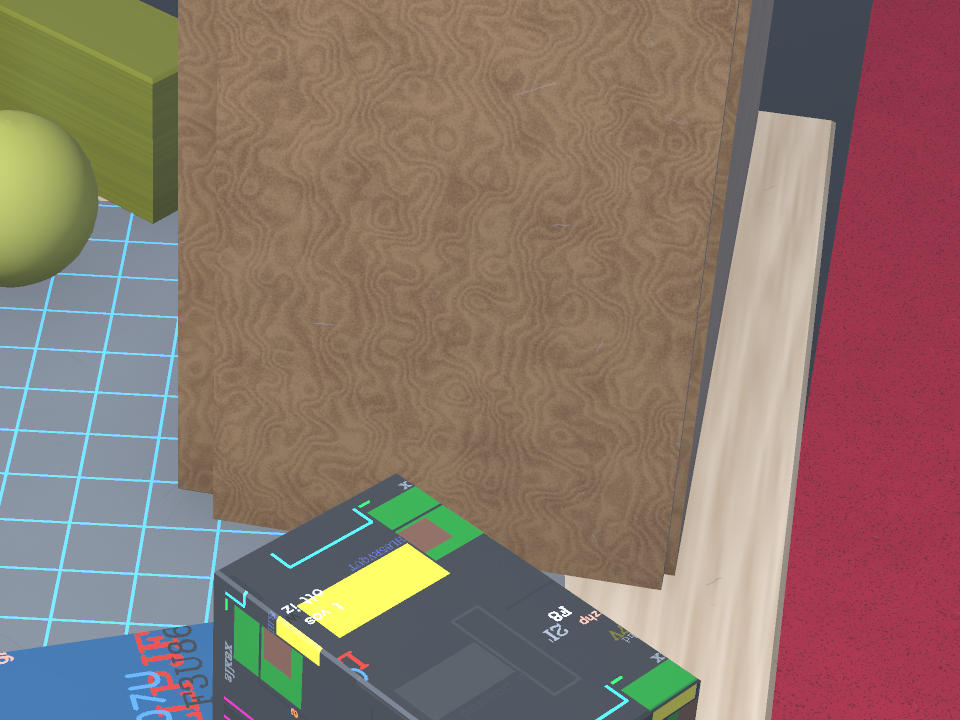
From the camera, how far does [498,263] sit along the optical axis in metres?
0.85

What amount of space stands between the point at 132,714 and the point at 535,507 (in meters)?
0.15

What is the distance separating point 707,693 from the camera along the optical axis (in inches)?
34.36

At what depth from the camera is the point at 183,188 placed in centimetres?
86.6

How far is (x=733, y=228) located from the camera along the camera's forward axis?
40.00 inches

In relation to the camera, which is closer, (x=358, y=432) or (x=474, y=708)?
(x=474, y=708)

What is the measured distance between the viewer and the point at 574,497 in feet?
2.94

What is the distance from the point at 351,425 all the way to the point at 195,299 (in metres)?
0.06

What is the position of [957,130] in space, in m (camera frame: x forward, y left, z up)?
(3.069, -0.528, 0.254)

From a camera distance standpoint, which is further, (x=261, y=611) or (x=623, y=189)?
(x=623, y=189)

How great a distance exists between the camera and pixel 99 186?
108.1 cm

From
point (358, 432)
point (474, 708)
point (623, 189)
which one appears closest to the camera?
point (474, 708)

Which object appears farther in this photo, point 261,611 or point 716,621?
point 716,621

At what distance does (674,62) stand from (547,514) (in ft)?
0.57

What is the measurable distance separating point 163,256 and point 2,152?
0.09 meters

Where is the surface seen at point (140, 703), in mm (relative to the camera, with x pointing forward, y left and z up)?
(838, 103, -104)

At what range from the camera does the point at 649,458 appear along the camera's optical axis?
88.2 centimetres

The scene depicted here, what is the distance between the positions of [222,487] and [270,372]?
0.05m

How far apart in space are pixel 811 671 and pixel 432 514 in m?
1.68

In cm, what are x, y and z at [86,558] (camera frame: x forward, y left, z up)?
(90.6, 12.9, -6.5)

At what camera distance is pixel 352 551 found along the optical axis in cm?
66.3

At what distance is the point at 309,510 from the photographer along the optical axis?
0.92 m

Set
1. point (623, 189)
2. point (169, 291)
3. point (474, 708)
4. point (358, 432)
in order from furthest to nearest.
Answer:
point (169, 291) → point (358, 432) → point (623, 189) → point (474, 708)
